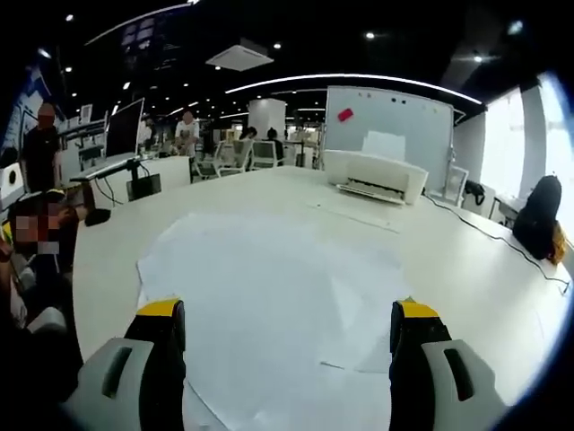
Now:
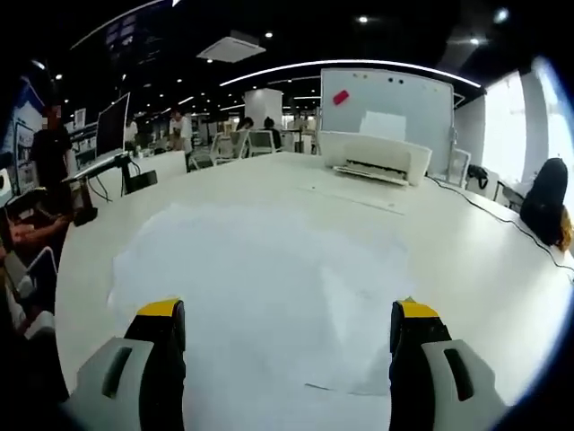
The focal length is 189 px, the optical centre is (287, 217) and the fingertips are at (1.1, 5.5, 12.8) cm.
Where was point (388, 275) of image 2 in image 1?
[386, 283]
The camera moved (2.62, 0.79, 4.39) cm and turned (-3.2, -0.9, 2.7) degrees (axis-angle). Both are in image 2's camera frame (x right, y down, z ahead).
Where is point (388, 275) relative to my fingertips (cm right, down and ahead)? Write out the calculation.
In image 1: (386, 283)
Lens distortion: too large to triangulate
Estimated depth ≈ 19.0 cm
Right of the camera ≈ 11.7 cm
Down from the camera ≈ 6.7 cm
From the fingertips = (right, down, depth) − fingertips = (11.7, 6.7, 19.0) − (1.1, 5.5, 12.8) = (10.6, 1.2, 6.2) cm
Between the fingers? no
